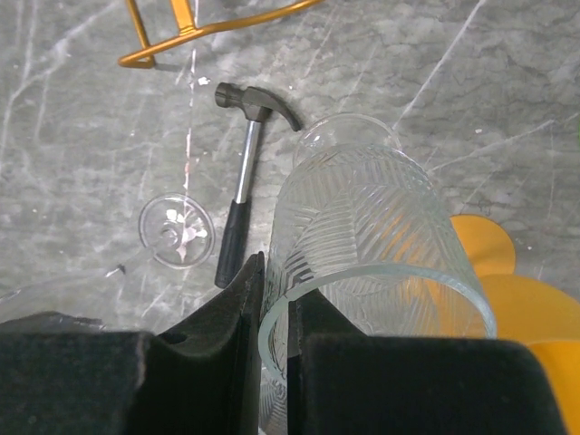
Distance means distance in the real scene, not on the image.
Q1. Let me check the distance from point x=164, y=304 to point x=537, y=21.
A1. 364 mm.

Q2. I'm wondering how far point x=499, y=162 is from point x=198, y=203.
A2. 233 mm.

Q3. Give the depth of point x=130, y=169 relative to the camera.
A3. 332 mm.

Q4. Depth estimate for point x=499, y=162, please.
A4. 273 mm.

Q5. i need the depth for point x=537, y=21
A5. 243 mm.

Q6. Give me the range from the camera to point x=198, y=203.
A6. 330 mm.

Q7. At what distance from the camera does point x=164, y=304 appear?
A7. 369 mm.

